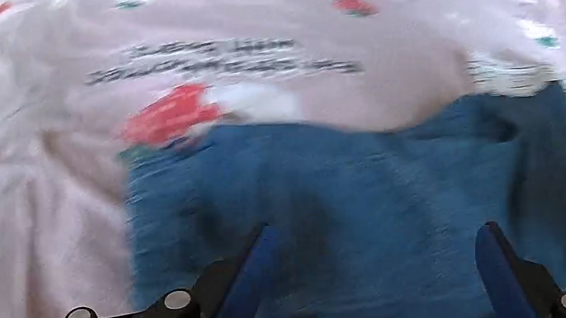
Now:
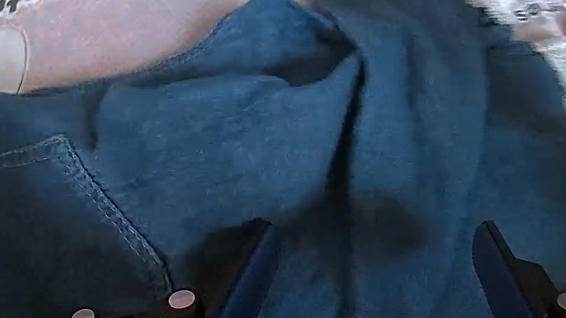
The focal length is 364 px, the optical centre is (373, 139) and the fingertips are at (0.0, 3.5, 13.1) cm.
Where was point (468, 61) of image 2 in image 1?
out of view
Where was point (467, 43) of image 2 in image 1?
out of view
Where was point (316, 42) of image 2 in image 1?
[496, 124]
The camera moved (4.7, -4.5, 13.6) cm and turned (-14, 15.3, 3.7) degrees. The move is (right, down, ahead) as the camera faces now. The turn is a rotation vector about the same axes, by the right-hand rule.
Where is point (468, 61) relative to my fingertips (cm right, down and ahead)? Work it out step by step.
Same point in image 1: out of view, so can't triangulate
Depth by eye ~ 20.2 cm
Right of the camera ~ 5.5 cm
Down from the camera ~ -4.6 cm
Offset = (right, down, depth) - fingertips = (5.5, -4.6, 20.2) - (0.0, 3.5, 13.1) = (5.5, -8.1, 7.1) cm
Would the fingertips close on that exact spot? no
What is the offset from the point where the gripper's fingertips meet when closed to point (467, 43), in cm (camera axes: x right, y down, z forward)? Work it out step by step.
Same point in image 1: out of view, so can't triangulate
Depth by eye ~ 21.0 cm
Right of the camera ~ 5.7 cm
Down from the camera ~ -5.8 cm
Offset = (right, down, depth) - fingertips = (5.7, -5.8, 21.0) - (0.0, 3.5, 13.1) = (5.7, -9.3, 7.9) cm
Would the fingertips close on that exact spot? no
